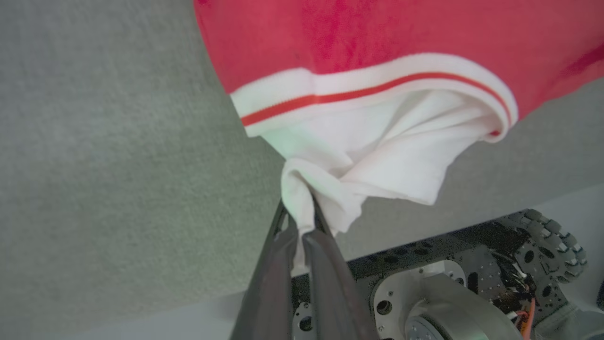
1. What's the distance to pixel (82, 188) from the camera position? Report lengths in inches.
4.2 inches
2. I'd like the distance from the camera to pixel (246, 216). Report lengths in inches.
4.9 inches
3. what is distance of pixel (102, 189) to the camera
Report lengths in inches.
4.2 inches
4. Along the viewing direction, how far away is pixel (143, 50)? Report lengths in inches.
3.7 inches
